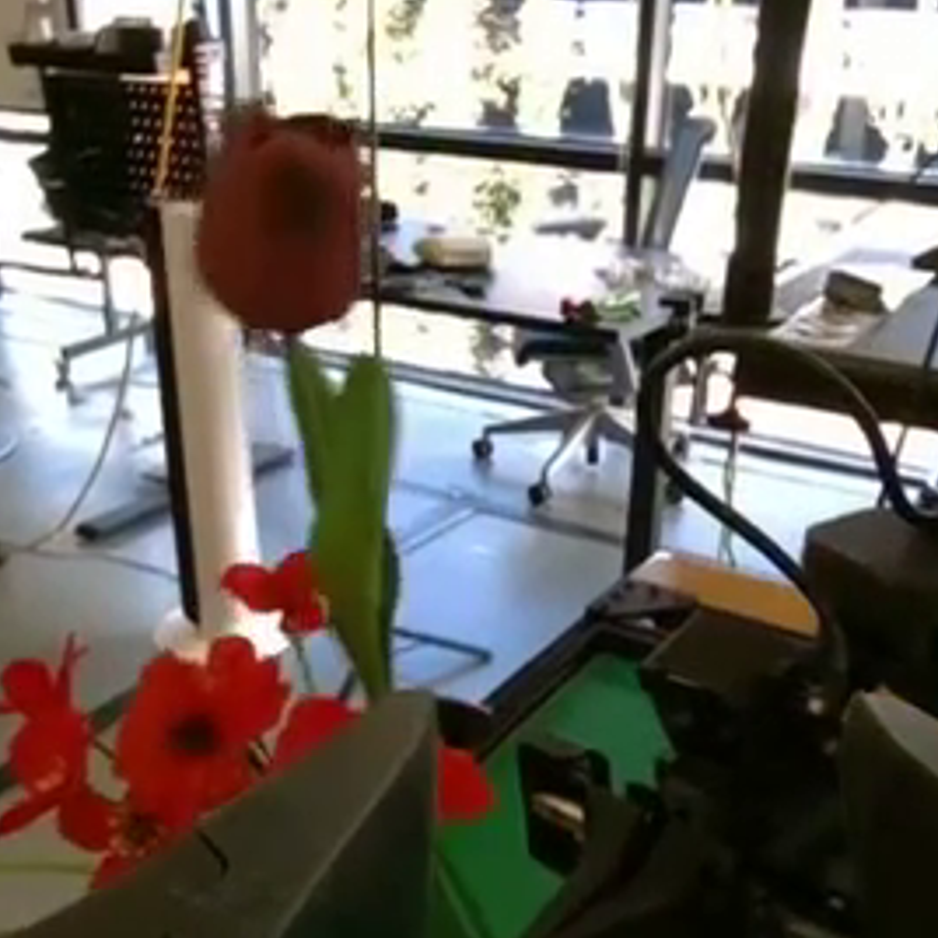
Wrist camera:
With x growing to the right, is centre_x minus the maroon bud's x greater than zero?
yes
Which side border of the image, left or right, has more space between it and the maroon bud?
right
